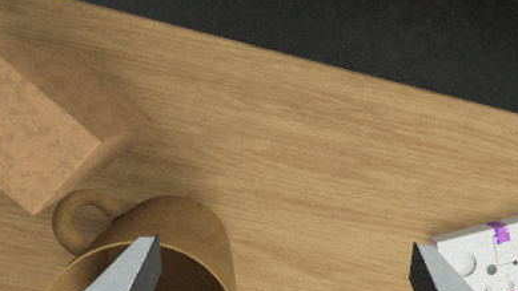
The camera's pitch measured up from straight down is 8°.
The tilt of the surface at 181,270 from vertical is 90°.
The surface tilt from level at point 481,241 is 0°.
